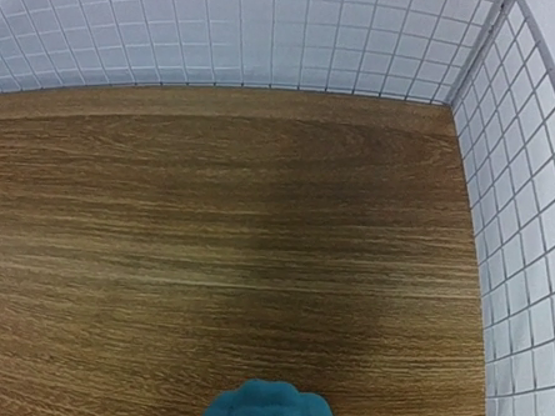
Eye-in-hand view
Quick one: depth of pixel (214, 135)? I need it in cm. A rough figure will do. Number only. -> 18
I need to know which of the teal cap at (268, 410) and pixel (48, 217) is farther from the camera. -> pixel (48, 217)
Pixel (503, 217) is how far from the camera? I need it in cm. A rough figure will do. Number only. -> 14
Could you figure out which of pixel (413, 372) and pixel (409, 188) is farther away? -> pixel (409, 188)
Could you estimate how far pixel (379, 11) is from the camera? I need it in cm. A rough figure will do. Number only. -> 15
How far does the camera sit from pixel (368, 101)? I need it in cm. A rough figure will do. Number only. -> 19
